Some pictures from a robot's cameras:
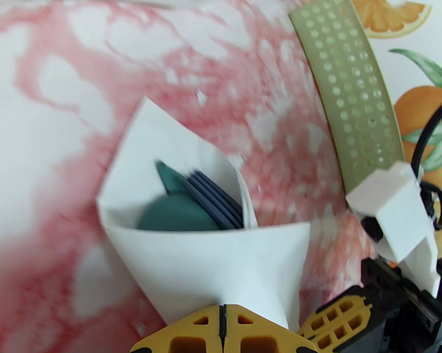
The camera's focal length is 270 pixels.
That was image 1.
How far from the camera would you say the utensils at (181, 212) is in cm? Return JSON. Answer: {"answer_cm": 10.0}
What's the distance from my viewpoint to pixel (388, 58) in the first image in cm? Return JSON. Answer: {"answer_cm": 51.5}
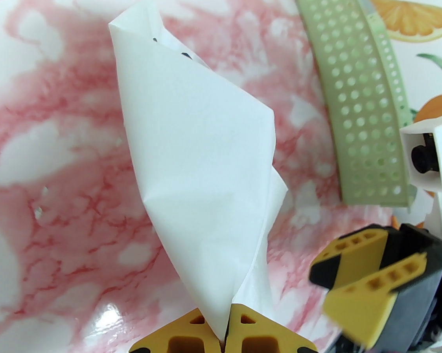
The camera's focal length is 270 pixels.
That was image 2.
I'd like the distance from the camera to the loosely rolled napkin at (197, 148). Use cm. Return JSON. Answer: {"answer_cm": 7.1}
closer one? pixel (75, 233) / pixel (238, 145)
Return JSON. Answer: {"answer": "pixel (238, 145)"}
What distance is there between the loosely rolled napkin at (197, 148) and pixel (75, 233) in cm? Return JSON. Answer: {"answer_cm": 7.1}
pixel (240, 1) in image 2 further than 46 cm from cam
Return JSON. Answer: {"answer": false}
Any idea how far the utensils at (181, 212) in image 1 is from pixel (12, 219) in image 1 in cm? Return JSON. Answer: {"answer_cm": 6.2}
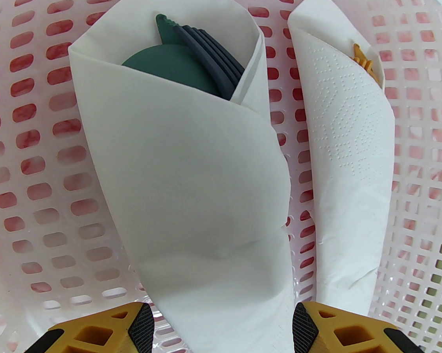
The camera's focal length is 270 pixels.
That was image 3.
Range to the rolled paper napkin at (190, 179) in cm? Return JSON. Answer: {"answer_cm": 6.6}
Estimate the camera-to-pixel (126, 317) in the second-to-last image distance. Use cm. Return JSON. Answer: {"answer_cm": 11.0}
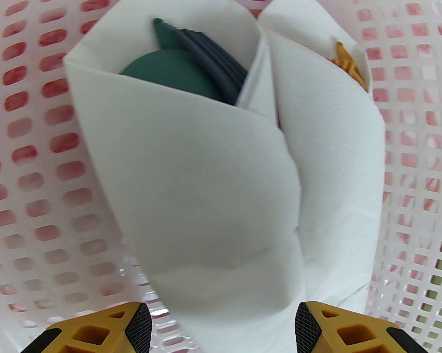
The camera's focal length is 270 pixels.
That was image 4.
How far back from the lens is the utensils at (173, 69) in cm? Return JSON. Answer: {"answer_cm": 7.0}
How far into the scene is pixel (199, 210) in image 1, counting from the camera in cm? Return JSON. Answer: {"answer_cm": 10.5}
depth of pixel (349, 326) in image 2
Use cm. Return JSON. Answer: {"answer_cm": 10.8}
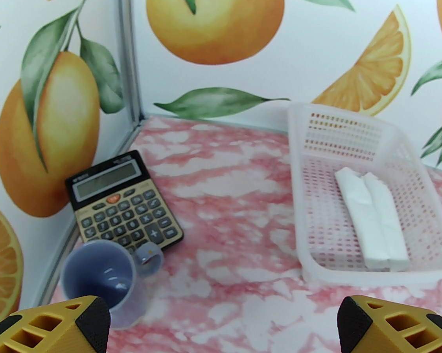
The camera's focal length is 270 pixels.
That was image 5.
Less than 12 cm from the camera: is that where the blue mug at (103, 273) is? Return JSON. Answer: {"answer": false}
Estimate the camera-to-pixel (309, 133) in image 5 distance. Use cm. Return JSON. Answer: {"answer_cm": 49.6}
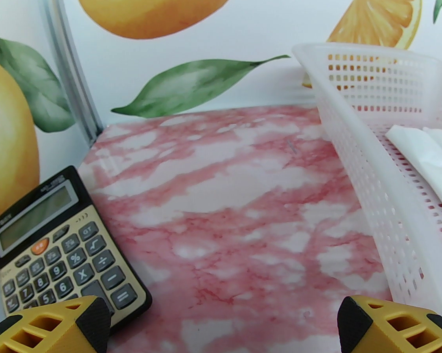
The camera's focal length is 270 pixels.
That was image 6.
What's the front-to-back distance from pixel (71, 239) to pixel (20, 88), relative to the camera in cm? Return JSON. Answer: {"answer_cm": 7.4}
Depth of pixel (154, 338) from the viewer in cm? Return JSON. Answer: {"answer_cm": 15.7}
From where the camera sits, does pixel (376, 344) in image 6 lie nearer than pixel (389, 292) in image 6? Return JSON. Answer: {"answer": true}
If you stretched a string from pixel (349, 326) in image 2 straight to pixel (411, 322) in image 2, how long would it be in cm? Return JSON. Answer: {"answer_cm": 3.7}
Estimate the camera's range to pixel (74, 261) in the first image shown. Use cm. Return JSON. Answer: {"answer_cm": 6.8}
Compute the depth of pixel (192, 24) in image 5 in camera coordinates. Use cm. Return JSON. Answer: {"answer_cm": 47.0}
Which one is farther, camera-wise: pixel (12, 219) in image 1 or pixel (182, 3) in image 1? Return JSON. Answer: {"answer": "pixel (182, 3) in image 1"}
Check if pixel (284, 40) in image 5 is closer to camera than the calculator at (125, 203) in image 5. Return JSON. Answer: {"answer": false}
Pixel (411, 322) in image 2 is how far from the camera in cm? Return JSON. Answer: {"answer_cm": 9.4}
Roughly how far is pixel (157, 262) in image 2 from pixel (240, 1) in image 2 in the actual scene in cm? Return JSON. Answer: {"answer_cm": 21.2}
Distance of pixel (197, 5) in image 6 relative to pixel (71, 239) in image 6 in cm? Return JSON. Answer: {"answer_cm": 34.6}
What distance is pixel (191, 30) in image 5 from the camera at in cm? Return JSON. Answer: {"answer_cm": 48.1}
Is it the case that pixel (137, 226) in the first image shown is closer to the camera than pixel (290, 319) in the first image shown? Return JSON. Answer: {"answer": true}
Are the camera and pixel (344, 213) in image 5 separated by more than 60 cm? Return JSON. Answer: {"answer": false}
